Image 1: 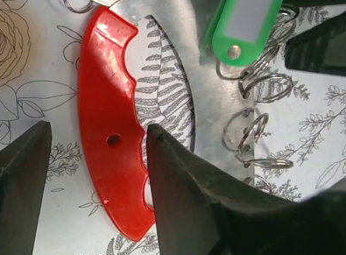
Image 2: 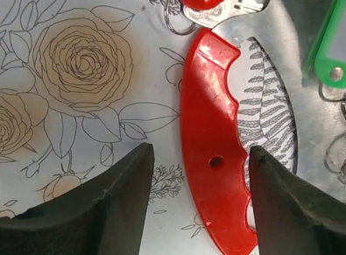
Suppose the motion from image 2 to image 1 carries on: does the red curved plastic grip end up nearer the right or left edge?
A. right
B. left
B.

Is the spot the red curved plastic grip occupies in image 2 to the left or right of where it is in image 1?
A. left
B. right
B.

